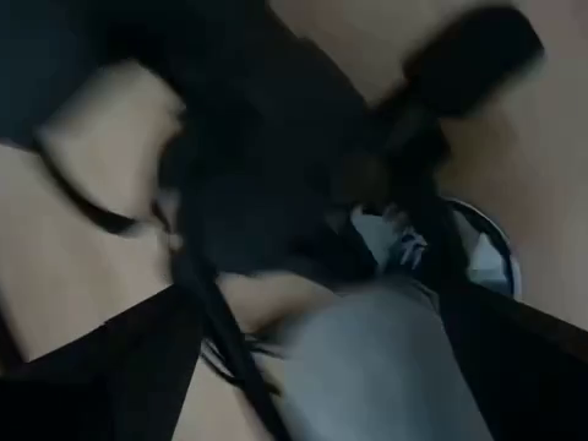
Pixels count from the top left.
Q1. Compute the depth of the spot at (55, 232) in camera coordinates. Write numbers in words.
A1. three hundred fifty-two millimetres

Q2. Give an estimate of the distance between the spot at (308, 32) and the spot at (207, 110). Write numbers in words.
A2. one hundred eighteen millimetres

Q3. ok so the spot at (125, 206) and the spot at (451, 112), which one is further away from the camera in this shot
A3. the spot at (125, 206)

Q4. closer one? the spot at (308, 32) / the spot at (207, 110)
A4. the spot at (207, 110)

